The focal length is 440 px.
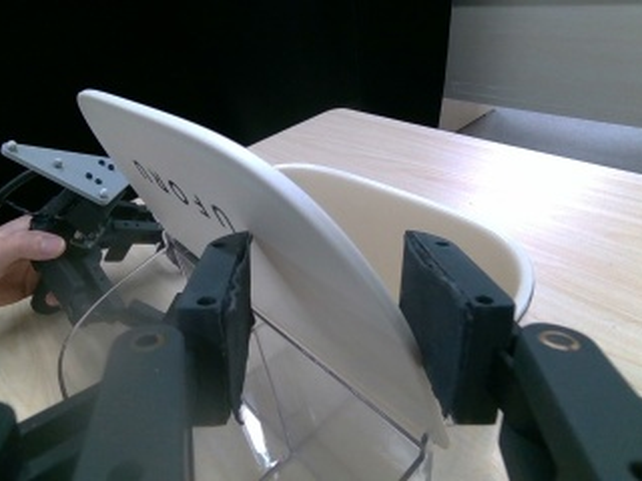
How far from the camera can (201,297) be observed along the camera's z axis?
2.89 inches

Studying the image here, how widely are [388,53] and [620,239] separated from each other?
107.4 cm

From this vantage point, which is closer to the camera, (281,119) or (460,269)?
(460,269)

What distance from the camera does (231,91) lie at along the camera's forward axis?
3.482ft

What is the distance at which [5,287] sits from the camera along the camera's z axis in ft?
1.13

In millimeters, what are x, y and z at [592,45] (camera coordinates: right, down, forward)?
(864, -626, 1448)

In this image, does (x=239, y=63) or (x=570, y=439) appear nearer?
(x=570, y=439)

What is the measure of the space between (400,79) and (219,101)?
60.7cm

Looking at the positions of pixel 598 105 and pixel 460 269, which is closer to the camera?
pixel 460 269

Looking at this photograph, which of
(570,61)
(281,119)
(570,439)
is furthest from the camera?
(570,61)

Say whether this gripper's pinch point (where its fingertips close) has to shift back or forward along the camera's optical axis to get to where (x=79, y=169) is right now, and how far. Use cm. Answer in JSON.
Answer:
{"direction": "forward", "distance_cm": 17.7}

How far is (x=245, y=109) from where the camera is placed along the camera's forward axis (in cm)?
110.3

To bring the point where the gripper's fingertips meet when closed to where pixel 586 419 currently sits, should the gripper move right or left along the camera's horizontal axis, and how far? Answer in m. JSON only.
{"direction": "right", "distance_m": 0.031}

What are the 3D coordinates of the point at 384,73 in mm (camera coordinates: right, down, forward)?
(185, -500, 1313)

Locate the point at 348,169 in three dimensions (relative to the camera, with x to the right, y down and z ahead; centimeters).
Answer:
(3.2, -8.7, 53.6)

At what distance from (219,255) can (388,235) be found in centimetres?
13.9

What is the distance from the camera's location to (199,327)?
0.07m

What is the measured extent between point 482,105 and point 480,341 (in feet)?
6.32

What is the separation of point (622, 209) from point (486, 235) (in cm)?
30.7

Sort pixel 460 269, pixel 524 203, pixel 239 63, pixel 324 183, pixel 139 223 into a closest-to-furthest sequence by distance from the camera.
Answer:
pixel 460 269 < pixel 324 183 < pixel 139 223 < pixel 524 203 < pixel 239 63

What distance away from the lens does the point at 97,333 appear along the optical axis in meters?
0.20

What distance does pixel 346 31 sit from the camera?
3.897 feet

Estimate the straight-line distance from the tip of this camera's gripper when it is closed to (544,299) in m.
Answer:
0.27

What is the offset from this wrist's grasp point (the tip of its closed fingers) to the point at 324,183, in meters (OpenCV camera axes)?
(0.000, -0.037, 0.122)

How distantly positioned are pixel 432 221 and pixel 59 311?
1.163 feet

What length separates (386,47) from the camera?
1.28 meters

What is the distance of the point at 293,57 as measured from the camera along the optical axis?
112.5 cm
